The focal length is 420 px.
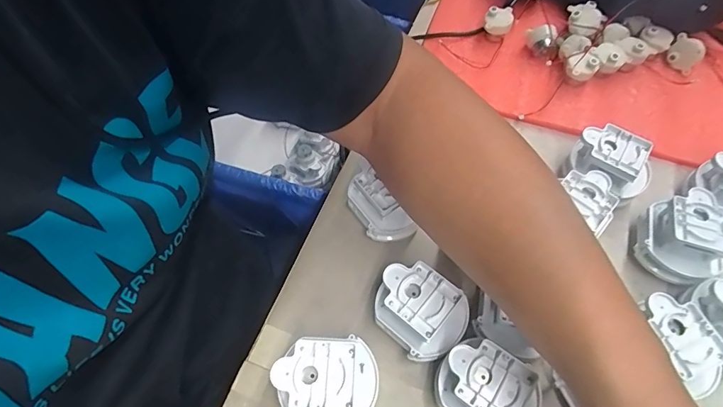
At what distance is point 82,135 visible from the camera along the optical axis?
18.9cm

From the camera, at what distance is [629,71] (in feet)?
1.57

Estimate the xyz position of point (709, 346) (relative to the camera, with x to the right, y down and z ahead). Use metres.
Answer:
(0.242, 0.099, 0.294)

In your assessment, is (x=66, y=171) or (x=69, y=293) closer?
(x=66, y=171)

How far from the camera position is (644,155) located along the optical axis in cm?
38.3

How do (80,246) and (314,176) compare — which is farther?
(314,176)

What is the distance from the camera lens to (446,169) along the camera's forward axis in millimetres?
246

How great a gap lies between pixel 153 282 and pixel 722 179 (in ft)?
1.52

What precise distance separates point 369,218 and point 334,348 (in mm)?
118

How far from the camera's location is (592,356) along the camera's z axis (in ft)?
0.66

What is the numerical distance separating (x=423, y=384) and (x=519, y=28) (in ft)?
1.34

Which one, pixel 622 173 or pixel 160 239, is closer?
pixel 160 239

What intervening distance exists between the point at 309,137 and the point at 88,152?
591 millimetres

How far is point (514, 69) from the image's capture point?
49.6cm

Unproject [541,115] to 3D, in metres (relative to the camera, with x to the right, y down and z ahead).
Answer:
(0.188, -0.092, 0.445)

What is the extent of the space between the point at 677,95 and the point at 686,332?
286 millimetres

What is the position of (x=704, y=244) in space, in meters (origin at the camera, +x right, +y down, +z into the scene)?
(0.269, 0.032, 0.332)

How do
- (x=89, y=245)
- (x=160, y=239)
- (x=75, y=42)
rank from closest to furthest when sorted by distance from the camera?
(x=75, y=42) → (x=89, y=245) → (x=160, y=239)

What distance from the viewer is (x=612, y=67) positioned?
47.0cm

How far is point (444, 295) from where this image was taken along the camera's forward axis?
31.2 centimetres

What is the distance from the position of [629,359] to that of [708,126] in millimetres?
413

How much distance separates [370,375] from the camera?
0.997 ft

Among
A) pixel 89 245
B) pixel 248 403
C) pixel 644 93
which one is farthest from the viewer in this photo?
pixel 644 93
